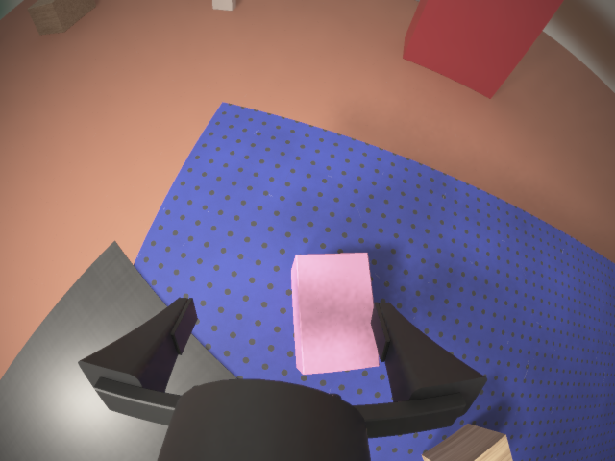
the spot at pixel (462, 229) offset from gripper (L/R)	17.3 centimeters right
finger alignment to the spot at pixel (214, 328)	6.2 centimeters left, 7.4 centimeters down
the box at pixel (332, 312) L/R of the fingertips	Right
